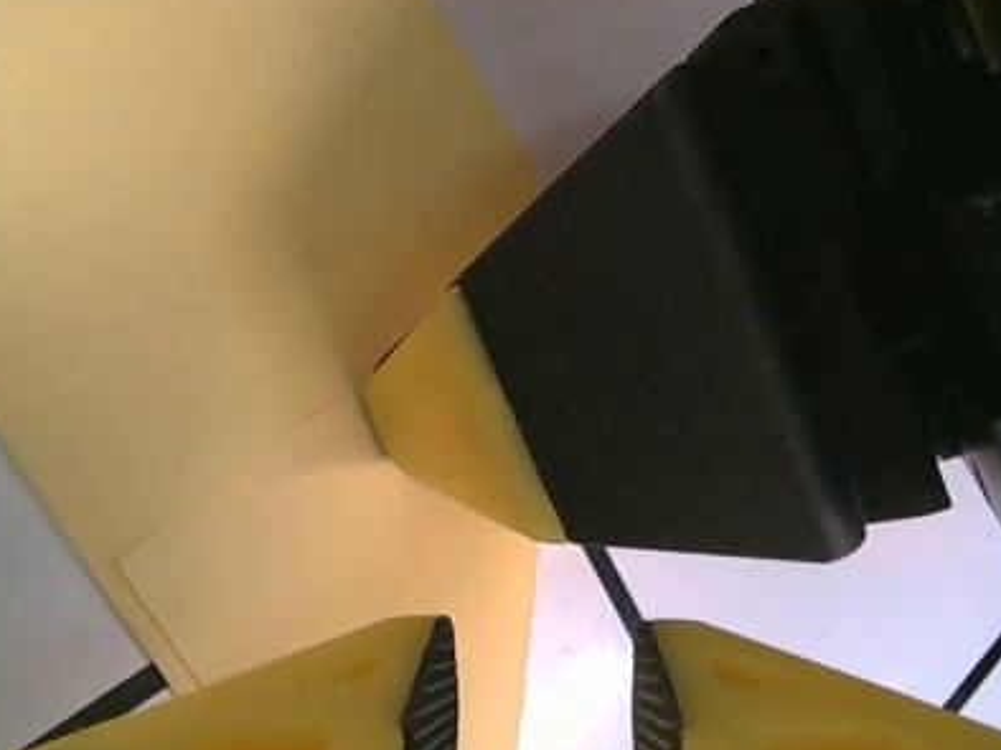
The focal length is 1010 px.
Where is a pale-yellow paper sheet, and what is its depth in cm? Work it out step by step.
Position in the image: (97, 36)
Edges: (6, 441), (497, 114)
Size in pixels = √((497 - 6)² + (441 - 114)²) = 590 px
Physical size ≈ 9.3 cm
Depth = focal length · physical size / size in pixels = 1010 · 9.3 / 590 = 15.9 cm
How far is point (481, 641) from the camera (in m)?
0.159
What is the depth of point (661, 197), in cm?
10.3
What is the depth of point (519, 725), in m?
0.159
